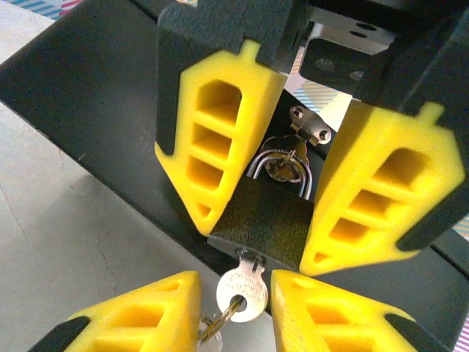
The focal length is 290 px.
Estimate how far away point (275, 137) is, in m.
0.136
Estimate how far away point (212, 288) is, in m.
0.281
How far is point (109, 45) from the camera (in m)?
0.127
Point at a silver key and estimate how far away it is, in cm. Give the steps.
Location: (243, 281)
Endpoints: (226, 272), (264, 309)
Apparent span = √((264 - 226)² + (309 - 272)²) = 53 px
Real span ≈ 1.6 cm
Distance from the camera = focal length × real span / apparent span = 290 × 1.6 / 53 = 8.8 cm
